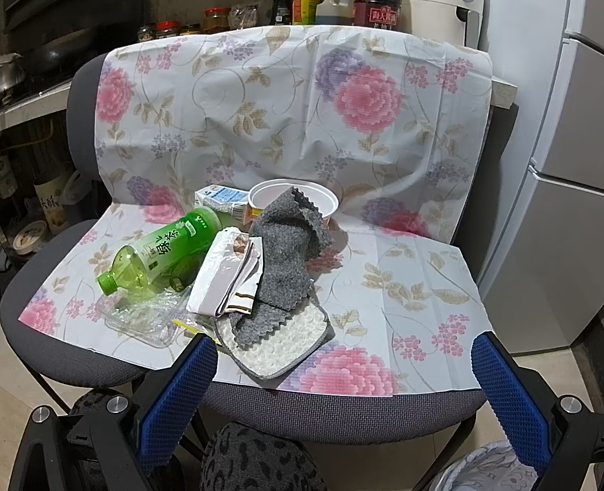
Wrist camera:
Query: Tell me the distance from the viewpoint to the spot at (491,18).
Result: 55.2 centimetres.
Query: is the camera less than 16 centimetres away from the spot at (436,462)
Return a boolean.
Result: False
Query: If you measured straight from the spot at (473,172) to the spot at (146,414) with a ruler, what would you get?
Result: 56.7 centimetres.
